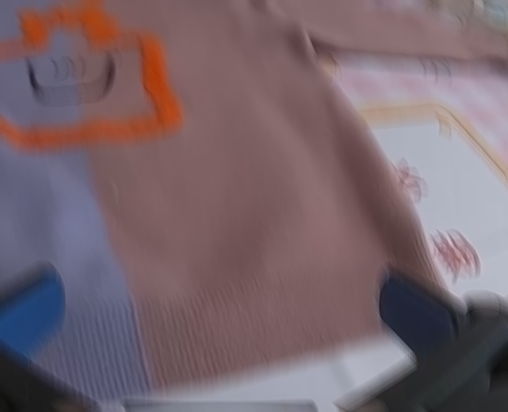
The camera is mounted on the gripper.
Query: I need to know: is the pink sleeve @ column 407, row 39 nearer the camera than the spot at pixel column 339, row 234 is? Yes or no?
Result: no
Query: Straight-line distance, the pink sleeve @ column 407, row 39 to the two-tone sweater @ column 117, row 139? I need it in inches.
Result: Somewhere around 13.0 inches.
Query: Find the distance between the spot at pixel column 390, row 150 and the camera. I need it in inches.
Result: Close to 13.3 inches.
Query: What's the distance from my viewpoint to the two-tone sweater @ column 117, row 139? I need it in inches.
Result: The camera is 11.1 inches from the two-tone sweater @ column 117, row 139.
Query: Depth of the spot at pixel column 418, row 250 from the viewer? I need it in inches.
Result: Roughly 10.1 inches.
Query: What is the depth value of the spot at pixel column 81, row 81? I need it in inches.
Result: It's roughly 12.3 inches from the lens.
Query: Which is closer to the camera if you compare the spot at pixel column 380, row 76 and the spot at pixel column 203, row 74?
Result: The spot at pixel column 203, row 74 is closer to the camera.
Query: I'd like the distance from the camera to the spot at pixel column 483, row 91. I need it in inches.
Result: Roughly 17.4 inches.
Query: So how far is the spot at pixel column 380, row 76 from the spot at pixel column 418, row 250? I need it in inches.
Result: Around 8.2 inches.
